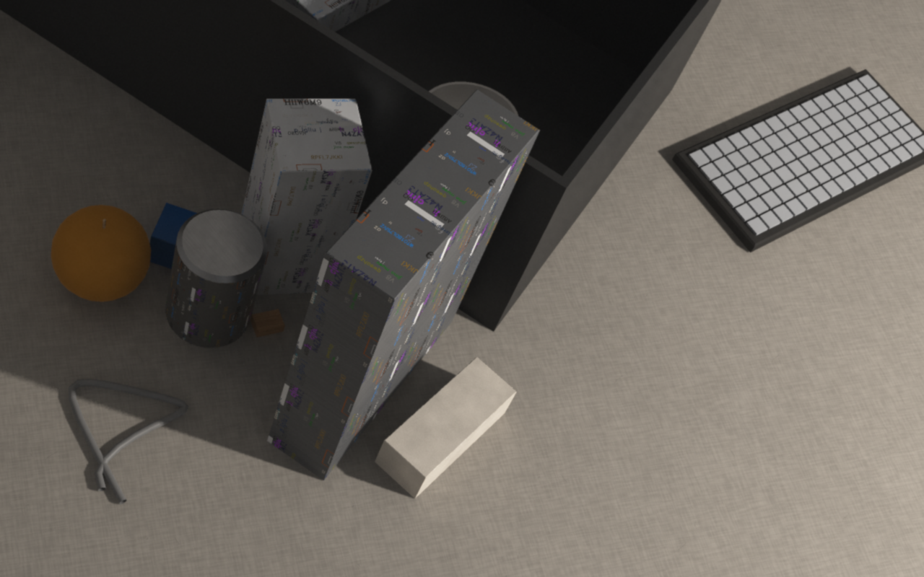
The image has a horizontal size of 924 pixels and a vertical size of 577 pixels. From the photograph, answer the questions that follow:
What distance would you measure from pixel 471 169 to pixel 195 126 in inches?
15.67

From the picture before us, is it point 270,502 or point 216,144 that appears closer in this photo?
point 270,502

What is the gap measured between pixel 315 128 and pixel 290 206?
0.068m

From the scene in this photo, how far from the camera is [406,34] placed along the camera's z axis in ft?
5.068

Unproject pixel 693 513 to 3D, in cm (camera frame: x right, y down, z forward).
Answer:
(20.5, 19.9, 131.2)

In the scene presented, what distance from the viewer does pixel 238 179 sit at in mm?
1390

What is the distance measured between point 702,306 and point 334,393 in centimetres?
45.8

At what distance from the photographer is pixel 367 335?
1061 mm

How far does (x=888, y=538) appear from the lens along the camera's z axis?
1350 millimetres

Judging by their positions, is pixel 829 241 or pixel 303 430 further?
pixel 829 241

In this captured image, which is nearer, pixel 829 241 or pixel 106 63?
pixel 106 63

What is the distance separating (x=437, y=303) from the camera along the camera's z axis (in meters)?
1.204

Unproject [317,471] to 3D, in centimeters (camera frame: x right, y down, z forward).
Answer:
(-12.0, 15.2, 123.4)

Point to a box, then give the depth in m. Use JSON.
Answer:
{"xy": [305, 186], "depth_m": 1.200}

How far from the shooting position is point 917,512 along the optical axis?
1374mm

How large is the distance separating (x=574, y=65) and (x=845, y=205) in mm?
323

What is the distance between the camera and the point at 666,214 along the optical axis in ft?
4.923

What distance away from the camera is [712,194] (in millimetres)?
1514
